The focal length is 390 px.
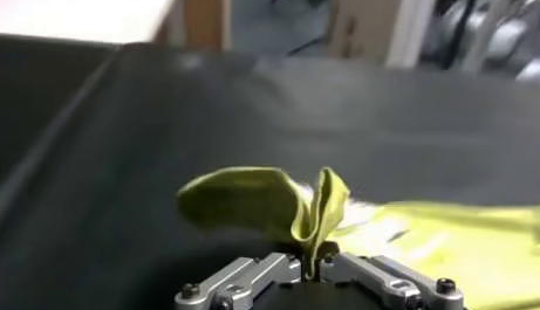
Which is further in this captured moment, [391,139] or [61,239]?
[391,139]

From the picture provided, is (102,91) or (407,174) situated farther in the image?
(102,91)

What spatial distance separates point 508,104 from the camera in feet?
1.814

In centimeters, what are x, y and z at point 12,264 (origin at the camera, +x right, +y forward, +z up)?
(-18.8, 28.9, -8.0)

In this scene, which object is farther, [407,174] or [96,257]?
[407,174]

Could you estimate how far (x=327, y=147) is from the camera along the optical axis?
0.432m

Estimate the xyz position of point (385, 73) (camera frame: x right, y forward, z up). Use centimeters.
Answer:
(18.2, 59.1, 12.8)

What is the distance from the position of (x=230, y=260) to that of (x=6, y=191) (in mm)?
208

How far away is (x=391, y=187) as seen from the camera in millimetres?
391

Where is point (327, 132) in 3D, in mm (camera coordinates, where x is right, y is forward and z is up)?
(69, 455, 26)

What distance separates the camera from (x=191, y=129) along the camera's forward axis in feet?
1.438

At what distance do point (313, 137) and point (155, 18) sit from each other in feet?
1.481

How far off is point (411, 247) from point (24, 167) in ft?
1.168

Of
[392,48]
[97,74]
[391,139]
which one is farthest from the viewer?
[392,48]

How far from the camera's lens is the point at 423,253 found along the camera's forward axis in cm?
30.3

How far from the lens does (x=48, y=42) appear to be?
573 mm

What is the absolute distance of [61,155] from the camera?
387 millimetres

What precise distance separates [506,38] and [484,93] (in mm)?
2530

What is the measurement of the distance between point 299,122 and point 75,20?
1.487 ft

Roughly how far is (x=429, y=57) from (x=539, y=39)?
1.411m

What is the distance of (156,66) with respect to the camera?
54.5 centimetres

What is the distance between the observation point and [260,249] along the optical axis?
1.038 feet

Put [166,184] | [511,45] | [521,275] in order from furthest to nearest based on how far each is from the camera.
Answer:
[511,45]
[166,184]
[521,275]
